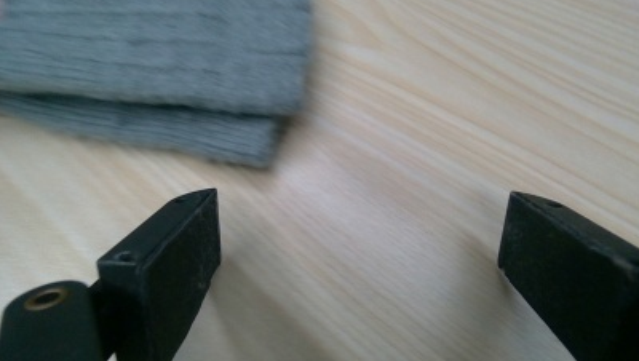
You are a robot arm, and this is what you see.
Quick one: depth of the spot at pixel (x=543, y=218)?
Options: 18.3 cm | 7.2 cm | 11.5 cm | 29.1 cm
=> 7.2 cm
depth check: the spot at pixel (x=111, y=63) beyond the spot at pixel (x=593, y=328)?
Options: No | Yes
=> Yes
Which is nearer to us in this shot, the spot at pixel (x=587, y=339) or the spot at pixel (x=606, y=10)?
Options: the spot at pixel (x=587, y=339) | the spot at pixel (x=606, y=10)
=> the spot at pixel (x=587, y=339)
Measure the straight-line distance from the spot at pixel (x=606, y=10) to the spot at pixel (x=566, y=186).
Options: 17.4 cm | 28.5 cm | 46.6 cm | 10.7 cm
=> 10.7 cm
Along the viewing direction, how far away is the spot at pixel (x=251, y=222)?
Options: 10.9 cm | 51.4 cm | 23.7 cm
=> 10.9 cm
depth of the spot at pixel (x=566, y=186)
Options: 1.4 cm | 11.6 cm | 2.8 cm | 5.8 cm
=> 11.6 cm
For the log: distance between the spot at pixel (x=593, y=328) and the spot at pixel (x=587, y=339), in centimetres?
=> 0.3 cm
